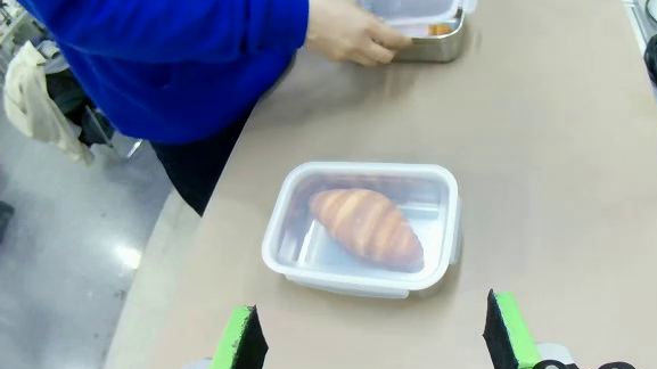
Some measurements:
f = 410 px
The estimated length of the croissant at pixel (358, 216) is 13 cm.
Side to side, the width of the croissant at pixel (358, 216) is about 7 cm.
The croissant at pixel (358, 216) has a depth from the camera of 42 cm.
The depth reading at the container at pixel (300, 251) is 46 cm.
